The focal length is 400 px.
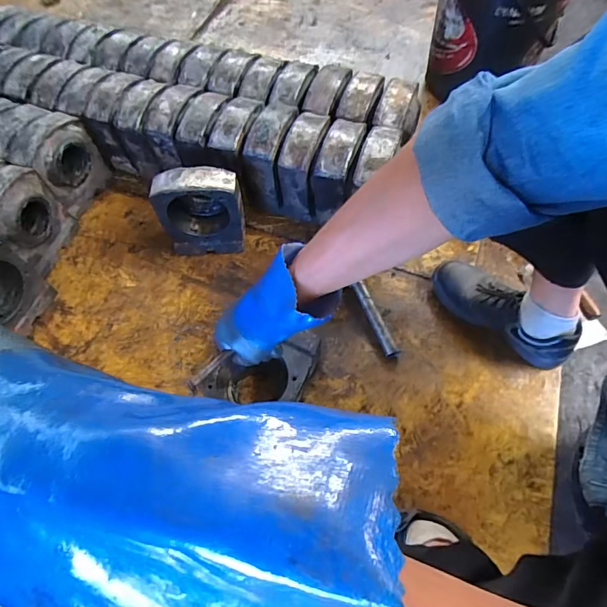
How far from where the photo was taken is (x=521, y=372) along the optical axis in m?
0.745

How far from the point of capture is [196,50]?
963 mm

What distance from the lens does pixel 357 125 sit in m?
0.817

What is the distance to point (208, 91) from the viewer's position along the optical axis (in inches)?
35.85

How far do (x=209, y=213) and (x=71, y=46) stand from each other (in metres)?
0.591

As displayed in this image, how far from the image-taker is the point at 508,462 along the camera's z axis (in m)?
0.671

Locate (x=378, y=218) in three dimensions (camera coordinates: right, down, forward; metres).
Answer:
(0.065, -0.073, 0.348)

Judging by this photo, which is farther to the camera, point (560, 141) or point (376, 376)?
point (376, 376)

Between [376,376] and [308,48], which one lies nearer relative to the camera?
[376,376]

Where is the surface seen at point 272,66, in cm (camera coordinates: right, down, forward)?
(-6.9, -53.9, 91.9)

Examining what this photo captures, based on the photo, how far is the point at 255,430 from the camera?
0.327ft

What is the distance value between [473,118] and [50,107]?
38.41 inches

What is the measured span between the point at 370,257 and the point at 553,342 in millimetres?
481

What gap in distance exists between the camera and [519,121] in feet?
0.838

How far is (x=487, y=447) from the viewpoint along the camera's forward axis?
26.99 inches

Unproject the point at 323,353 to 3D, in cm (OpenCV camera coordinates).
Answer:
(3.9, 9.5, 77.6)

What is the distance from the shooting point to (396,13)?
4.513ft

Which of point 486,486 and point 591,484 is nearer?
point 591,484

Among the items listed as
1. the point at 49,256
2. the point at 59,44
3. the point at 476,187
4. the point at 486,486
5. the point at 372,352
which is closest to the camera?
the point at 476,187

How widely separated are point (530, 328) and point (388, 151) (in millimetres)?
408

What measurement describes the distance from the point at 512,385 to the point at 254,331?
1.709ft

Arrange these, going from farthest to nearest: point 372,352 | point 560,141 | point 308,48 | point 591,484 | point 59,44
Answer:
1. point 308,48
2. point 59,44
3. point 372,352
4. point 591,484
5. point 560,141

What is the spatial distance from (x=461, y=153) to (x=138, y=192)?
2.979 ft
